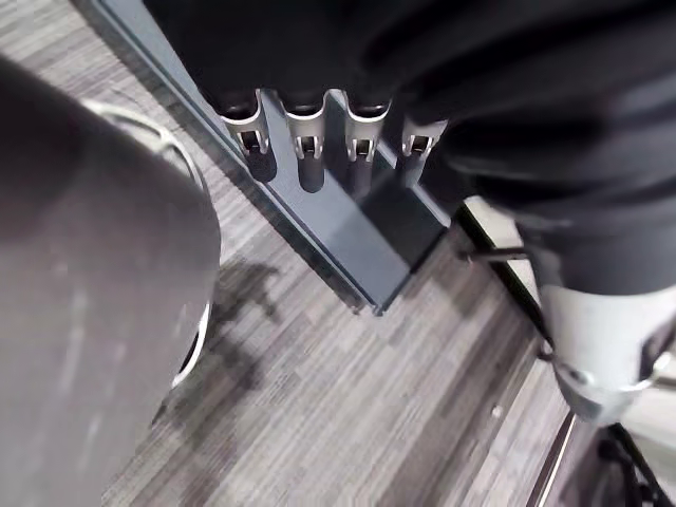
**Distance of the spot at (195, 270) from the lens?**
Its depth is about 15.2 centimeters.

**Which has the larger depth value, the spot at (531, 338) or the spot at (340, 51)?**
I'd go with the spot at (531, 338).

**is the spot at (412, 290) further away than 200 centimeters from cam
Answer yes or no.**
no

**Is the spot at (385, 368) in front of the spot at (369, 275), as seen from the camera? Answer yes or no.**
no

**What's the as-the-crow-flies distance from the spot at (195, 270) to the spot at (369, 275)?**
The distance is about 43.3 centimeters.

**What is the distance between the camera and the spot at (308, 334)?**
It's 66.4 centimeters away.

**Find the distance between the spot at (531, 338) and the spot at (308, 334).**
About 70.4 centimeters, straight-line.

